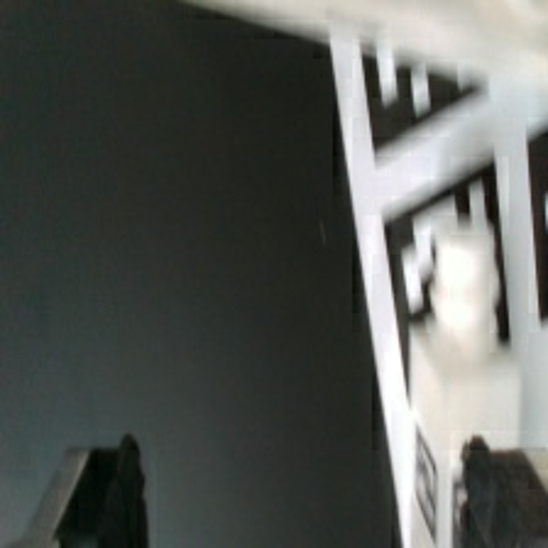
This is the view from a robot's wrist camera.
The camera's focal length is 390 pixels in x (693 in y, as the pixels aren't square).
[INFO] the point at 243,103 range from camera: 16 centimeters
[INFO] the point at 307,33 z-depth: 16 centimeters
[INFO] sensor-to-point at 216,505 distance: 18 centimeters
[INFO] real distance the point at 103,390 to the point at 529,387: 20 centimeters
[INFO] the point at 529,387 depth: 19 centimeters
